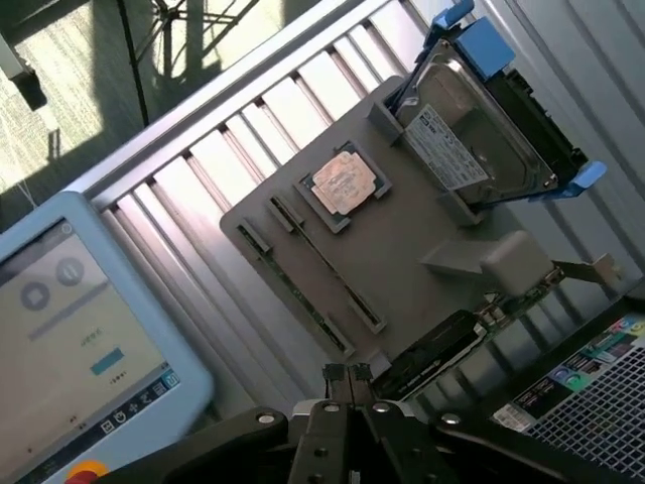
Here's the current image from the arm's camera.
- I want the one farther from the camera, the surface at (192, 50) or the surface at (159, 134).
= surface at (192, 50)
- I want the one farther from the camera, the light-blue-framed touchscreen tablet at (82, 344) or the surface at (225, 26).
= surface at (225, 26)
- I want the one farther from the camera, the surface at (141, 214) or the surface at (497, 88).
= surface at (141, 214)
- What depth does the camera see the surface at (632, 312) at (cm)? Just the number.
= 34.0
- Tell me how far into the scene the surface at (90, 424) sits, measured from the camera. Measure in cm. Just the number.
= 31.2
- The surface at (90, 424) from the light-blue-framed touchscreen tablet at (82, 344), distance (cm)? Just the number.
= 6.3
